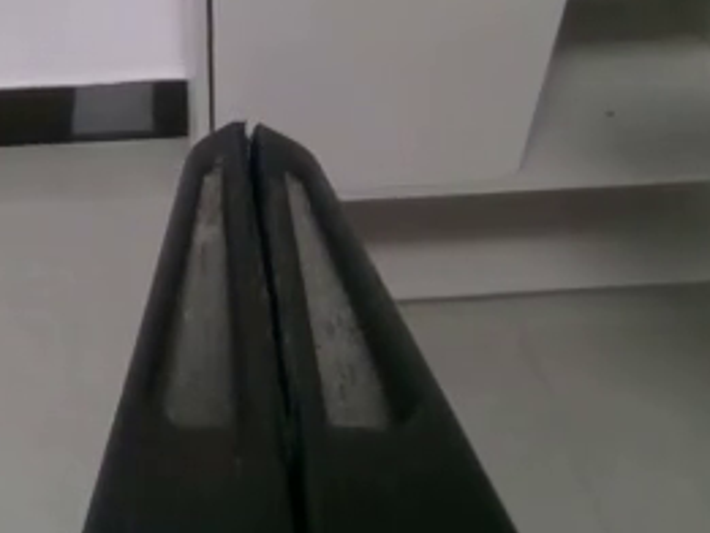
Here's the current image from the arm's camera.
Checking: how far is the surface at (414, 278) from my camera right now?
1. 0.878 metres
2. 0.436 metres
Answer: 1
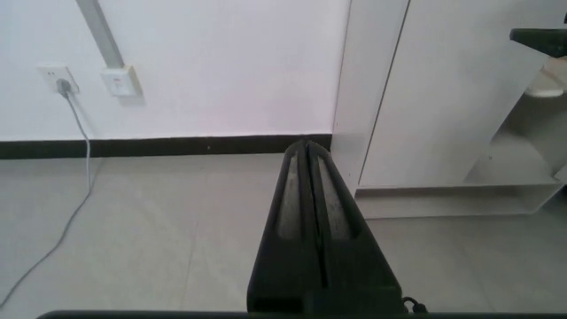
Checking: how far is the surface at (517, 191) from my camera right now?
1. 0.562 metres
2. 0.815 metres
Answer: 2
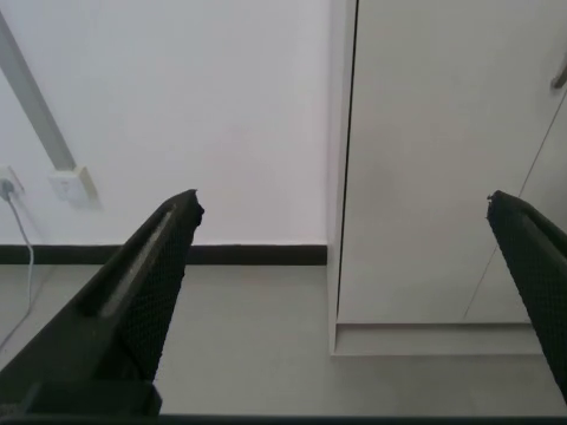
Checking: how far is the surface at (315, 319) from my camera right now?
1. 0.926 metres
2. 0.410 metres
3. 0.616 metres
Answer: 1
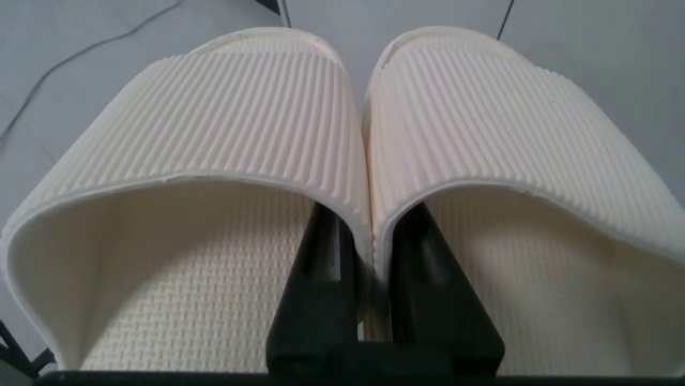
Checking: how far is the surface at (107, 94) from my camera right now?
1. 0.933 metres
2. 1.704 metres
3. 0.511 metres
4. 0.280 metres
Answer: 1
